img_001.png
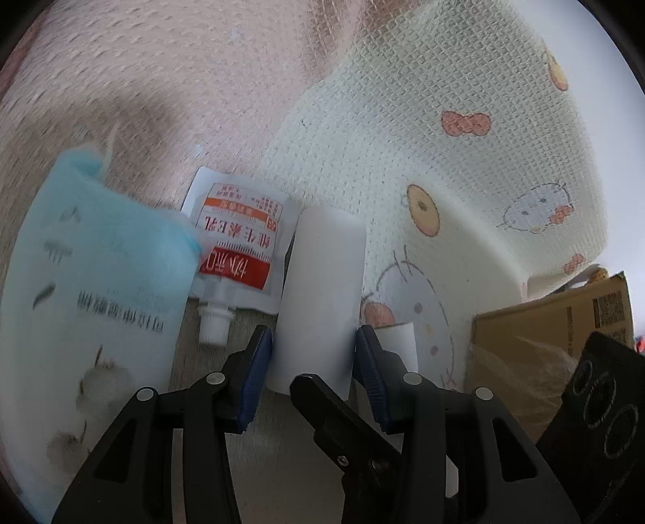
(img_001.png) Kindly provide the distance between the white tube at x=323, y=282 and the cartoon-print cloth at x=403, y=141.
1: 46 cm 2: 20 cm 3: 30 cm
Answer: 2
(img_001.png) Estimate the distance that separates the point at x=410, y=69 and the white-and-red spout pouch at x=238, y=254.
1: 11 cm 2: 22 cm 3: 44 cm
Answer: 2
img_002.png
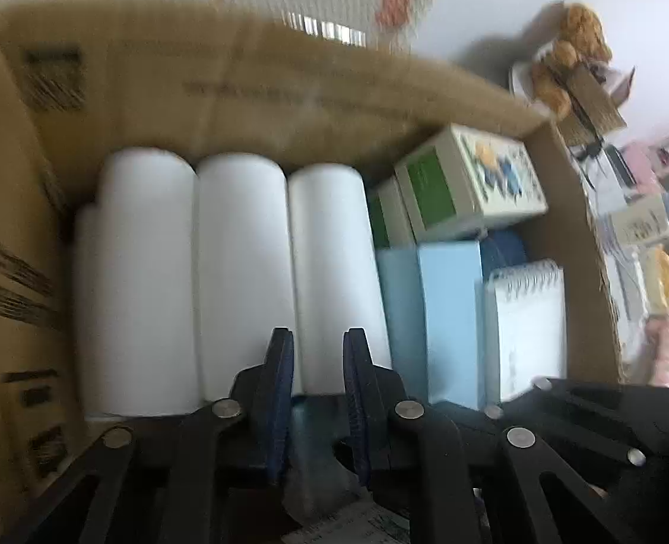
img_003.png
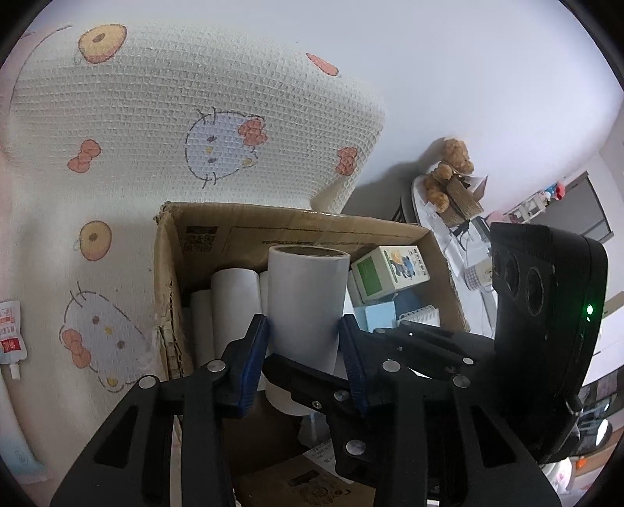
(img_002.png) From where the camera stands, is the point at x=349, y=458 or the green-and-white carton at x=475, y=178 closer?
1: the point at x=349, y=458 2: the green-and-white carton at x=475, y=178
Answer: 1
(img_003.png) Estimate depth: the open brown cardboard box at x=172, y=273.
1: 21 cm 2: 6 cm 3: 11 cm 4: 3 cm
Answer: 3
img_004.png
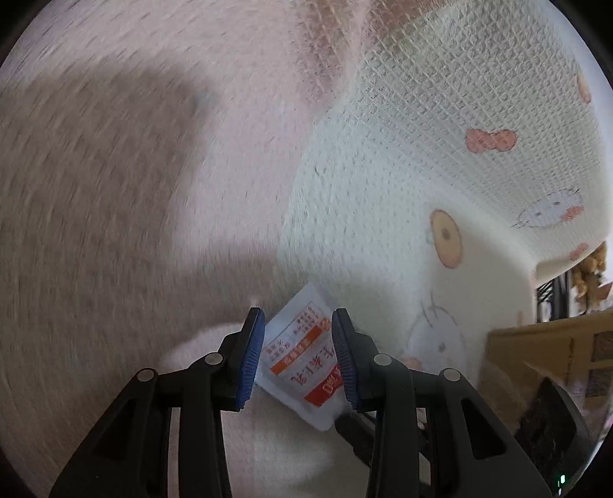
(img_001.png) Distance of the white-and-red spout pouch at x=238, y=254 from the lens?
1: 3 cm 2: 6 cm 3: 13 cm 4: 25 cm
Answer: 3
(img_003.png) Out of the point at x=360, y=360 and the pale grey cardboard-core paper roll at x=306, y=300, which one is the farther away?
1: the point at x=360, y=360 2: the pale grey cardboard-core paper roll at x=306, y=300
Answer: 2
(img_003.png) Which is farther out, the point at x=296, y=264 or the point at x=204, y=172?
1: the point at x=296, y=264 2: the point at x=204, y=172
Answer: 2
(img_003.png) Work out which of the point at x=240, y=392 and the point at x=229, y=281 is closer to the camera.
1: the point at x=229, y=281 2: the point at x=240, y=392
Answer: 2
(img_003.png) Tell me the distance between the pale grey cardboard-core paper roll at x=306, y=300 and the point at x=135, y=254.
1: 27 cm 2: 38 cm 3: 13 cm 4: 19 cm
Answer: 1
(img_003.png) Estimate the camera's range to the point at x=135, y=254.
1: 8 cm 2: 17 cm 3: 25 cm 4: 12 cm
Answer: 3
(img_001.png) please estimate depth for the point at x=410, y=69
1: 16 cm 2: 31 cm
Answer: 1
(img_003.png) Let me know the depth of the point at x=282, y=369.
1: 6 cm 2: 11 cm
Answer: 2
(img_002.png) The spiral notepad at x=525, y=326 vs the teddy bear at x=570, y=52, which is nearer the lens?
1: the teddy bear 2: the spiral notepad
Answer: 2
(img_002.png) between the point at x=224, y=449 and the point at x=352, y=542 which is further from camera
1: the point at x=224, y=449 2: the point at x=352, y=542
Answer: 2
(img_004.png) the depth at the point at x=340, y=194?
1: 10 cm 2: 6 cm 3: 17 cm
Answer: 3
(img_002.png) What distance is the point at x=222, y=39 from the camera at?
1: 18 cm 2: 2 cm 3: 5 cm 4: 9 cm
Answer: 4
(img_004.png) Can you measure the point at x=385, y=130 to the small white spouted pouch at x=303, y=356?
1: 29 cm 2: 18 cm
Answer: 2
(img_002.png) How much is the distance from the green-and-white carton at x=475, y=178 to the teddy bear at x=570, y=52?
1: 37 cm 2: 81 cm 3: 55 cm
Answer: 3
